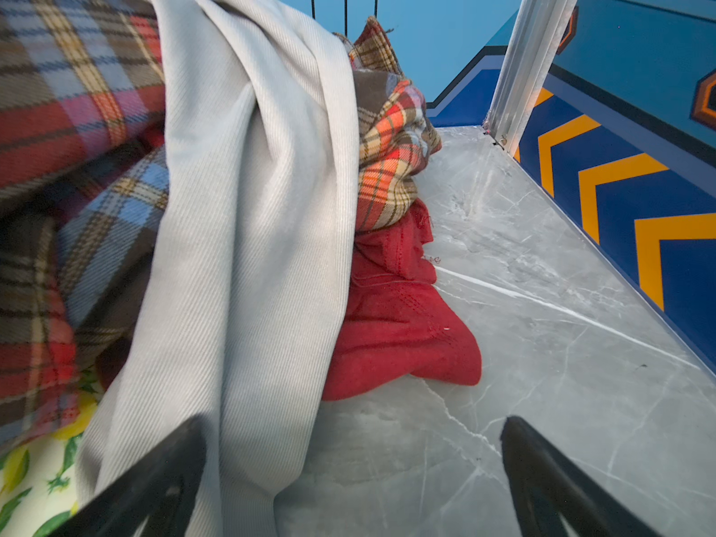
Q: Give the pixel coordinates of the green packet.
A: I don't see a green packet.
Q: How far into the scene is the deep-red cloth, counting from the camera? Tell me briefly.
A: Its depth is about 173 mm.
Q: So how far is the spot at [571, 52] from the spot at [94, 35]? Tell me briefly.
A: Roughly 443 mm.
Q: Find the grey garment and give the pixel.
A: [258, 233]
